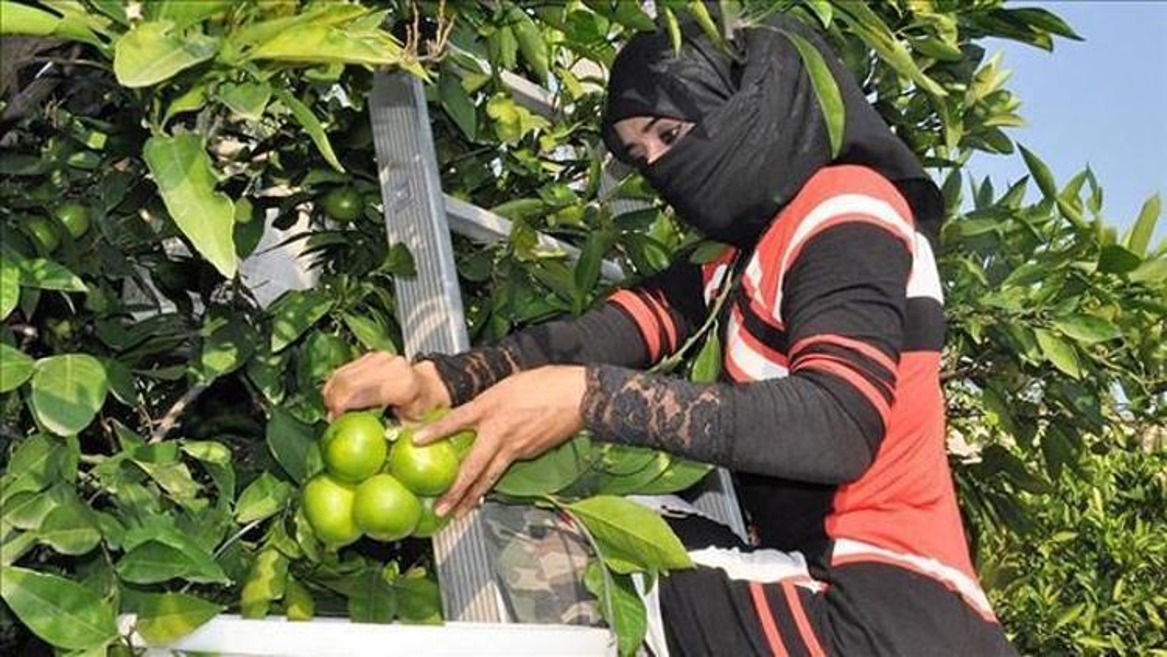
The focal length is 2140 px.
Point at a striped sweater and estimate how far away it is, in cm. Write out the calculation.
Pixel: (789, 380)
Endpoints: (439, 361), (943, 441)
Span in the image = √((943 − 439)² + (441 − 361)²) = 510 px
Real span ≈ 49.4 cm
Distance from the camera = focal length × real span ÷ span in the image = 2140 × 49.4 ÷ 510 = 207.3 cm
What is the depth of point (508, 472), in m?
1.891
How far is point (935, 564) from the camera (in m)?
2.098
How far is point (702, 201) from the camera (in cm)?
215.9
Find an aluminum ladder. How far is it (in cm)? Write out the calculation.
Pixel: (444, 305)
Endpoints: (402, 72), (509, 618)
Span in the image = √((509 − 402)² + (618 − 72)²) = 556 px
Real span ≈ 57.0 cm
Distance from the camera = focal length × real span ÷ span in the image = 2140 × 57.0 ÷ 556 = 219.4 cm
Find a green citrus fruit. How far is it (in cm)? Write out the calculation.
Pixel: (330, 511)
Endpoints: (316, 475), (344, 544)
Span in the image = √((344 − 316)² + (544 − 475)²) = 74 px
Real span ≈ 6.3 cm
Distance from the camera = focal length × real span ÷ span in the image = 2140 × 6.3 ÷ 74 = 182.2 cm
